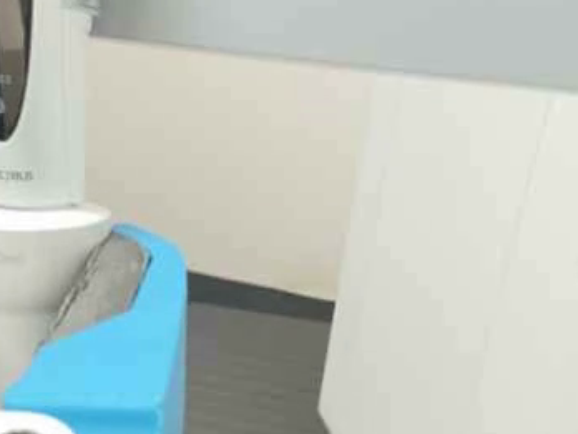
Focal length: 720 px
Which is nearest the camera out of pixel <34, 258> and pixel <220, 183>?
pixel <34, 258>
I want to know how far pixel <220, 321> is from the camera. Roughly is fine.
~72 centimetres
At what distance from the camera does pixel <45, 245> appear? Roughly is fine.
~12 centimetres
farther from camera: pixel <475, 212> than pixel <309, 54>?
yep
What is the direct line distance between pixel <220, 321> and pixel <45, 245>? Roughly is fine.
~61 centimetres
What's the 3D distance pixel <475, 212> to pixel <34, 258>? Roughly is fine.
~25 centimetres
